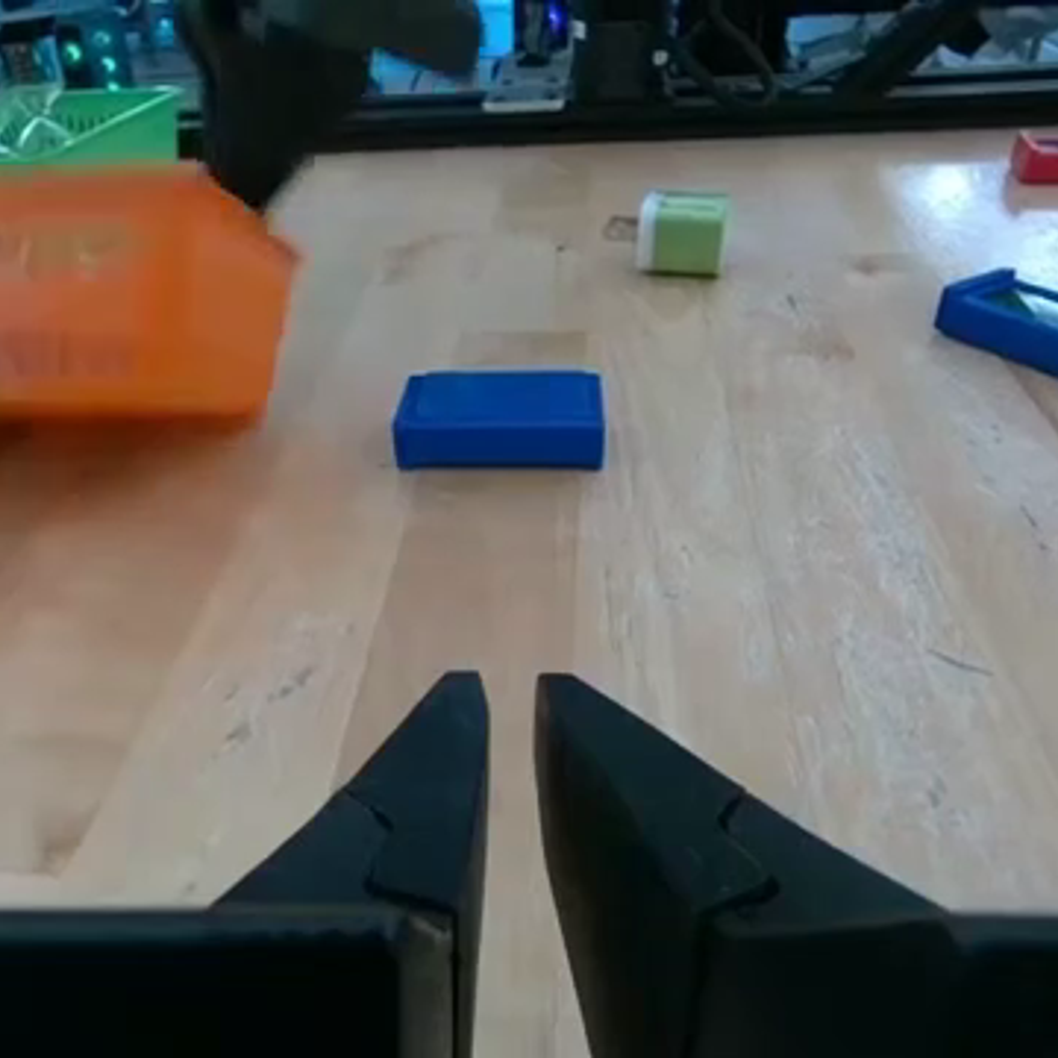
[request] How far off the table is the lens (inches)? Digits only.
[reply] 5.9
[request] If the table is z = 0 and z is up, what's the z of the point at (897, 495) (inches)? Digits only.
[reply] 0.0
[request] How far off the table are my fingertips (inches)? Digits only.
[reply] 2.8
